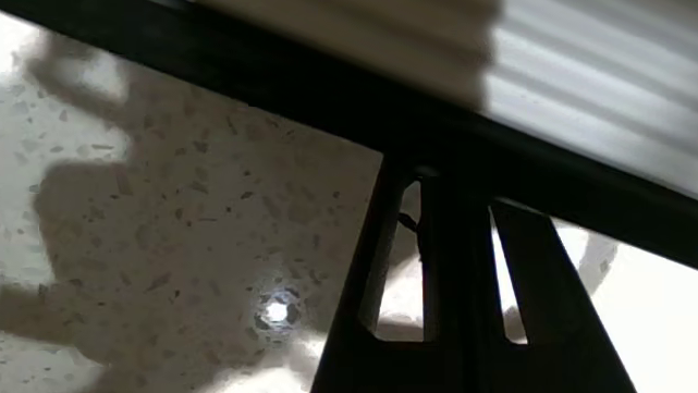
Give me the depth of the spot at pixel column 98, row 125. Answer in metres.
0.159 metres
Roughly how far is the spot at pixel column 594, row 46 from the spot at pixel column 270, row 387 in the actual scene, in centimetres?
13.9 centimetres
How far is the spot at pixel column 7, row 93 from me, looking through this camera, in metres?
0.155 metres
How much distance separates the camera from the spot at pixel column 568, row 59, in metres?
0.078 metres
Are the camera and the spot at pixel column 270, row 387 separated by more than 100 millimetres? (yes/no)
yes
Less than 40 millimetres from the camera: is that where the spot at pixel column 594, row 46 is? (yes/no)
no
